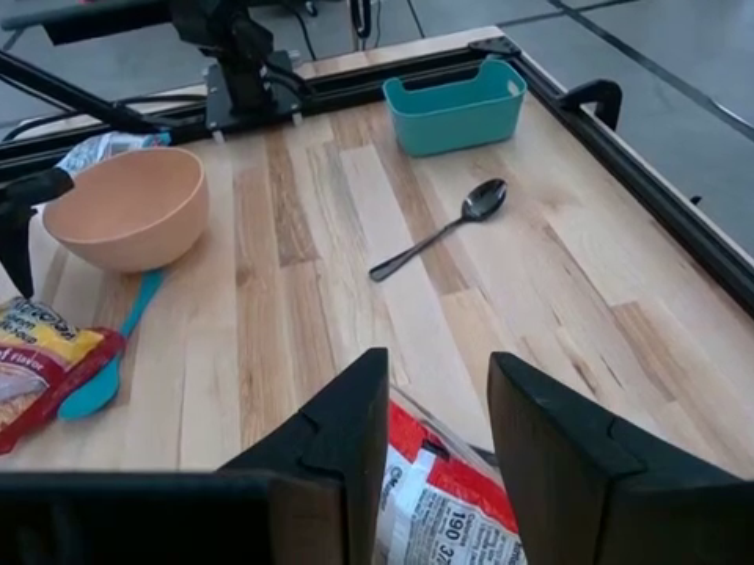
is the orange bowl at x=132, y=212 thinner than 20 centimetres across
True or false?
true

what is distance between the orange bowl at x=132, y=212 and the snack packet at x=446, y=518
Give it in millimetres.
481 millimetres

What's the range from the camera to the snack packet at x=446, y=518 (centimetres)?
20.5 centimetres

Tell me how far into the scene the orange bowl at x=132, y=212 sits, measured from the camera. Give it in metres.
0.541 metres

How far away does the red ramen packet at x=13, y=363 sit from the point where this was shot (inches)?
15.0 inches

